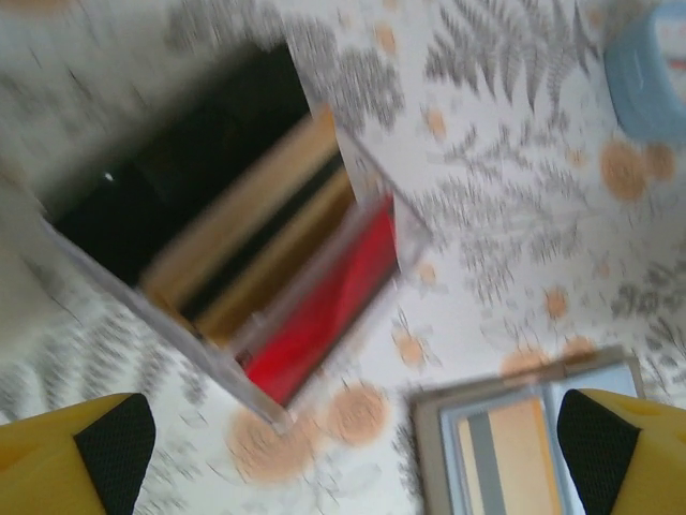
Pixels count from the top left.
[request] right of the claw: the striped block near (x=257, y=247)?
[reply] No.
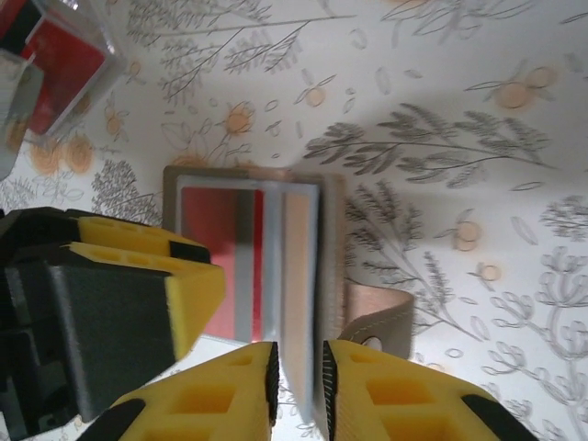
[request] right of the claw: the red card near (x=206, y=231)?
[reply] No.
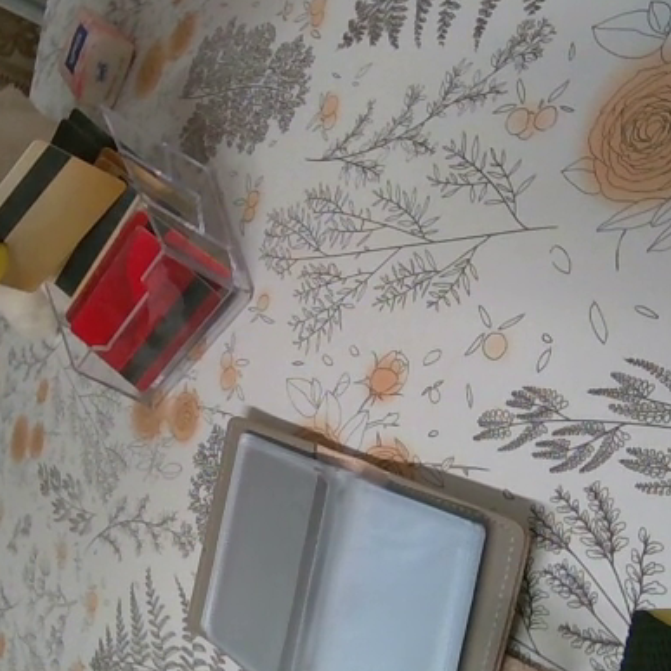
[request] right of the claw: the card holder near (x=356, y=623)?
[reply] Yes.
